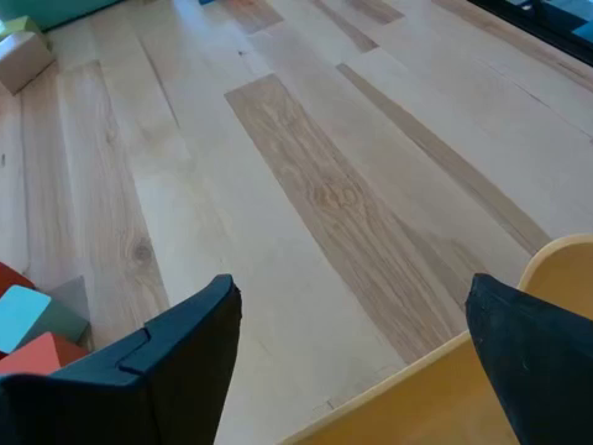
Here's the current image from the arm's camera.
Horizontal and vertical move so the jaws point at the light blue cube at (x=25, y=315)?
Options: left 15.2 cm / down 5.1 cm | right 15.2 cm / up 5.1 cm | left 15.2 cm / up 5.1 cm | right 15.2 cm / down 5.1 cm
left 15.2 cm / down 5.1 cm

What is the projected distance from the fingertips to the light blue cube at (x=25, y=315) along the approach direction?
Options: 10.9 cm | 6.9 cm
6.9 cm

